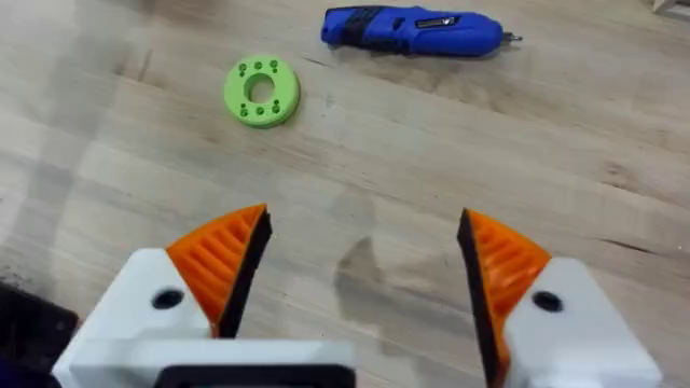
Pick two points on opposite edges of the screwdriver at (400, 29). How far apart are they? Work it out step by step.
Actual span ≈ 22.8 cm
Opposite edges: (322, 26), (515, 35)
Span in the image = sqrt((515 - 322)^2 + (35 - 26)^2) = 193 px
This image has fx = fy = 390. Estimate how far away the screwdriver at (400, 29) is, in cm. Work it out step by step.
Distance = focal length * actual span / span in the image = 390 * 22.8 / 193 = 46.1 cm
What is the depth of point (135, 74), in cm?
51.2
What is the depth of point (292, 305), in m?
0.445
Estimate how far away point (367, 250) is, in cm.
44.7
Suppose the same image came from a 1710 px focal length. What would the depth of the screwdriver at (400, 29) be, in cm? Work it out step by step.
Distance = focal length * actual span / span in the image = 1710 * 22.8 / 193 = 202.0 cm
